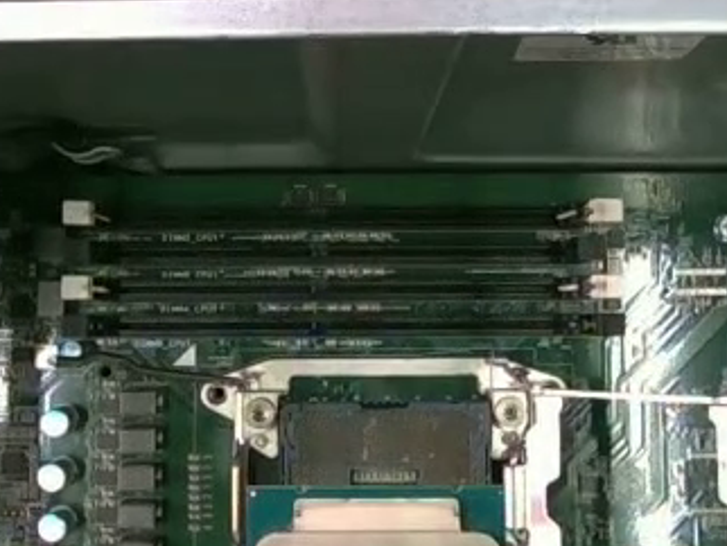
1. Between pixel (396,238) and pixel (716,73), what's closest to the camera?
pixel (716,73)
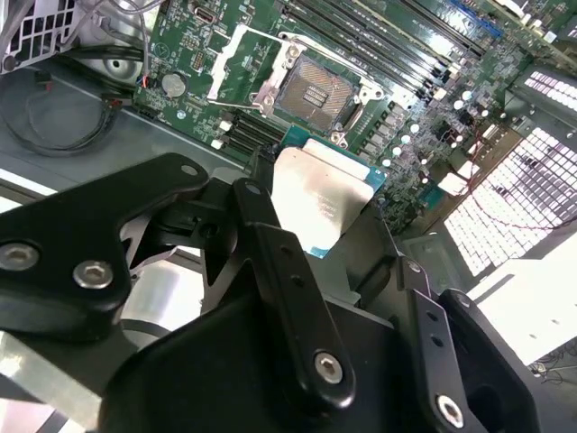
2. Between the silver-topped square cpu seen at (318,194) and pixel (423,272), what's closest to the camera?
pixel (423,272)
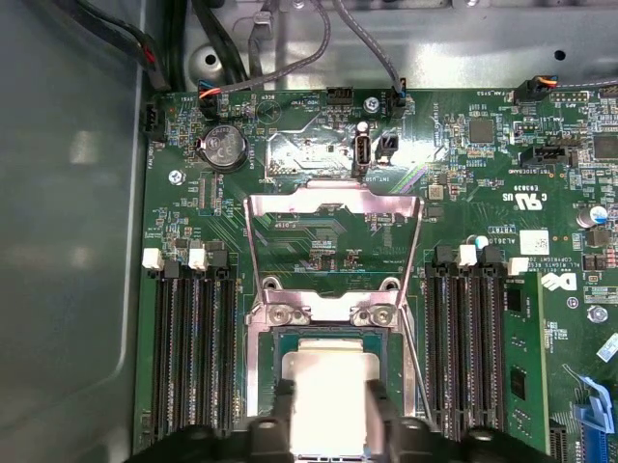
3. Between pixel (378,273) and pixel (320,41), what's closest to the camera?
pixel (378,273)
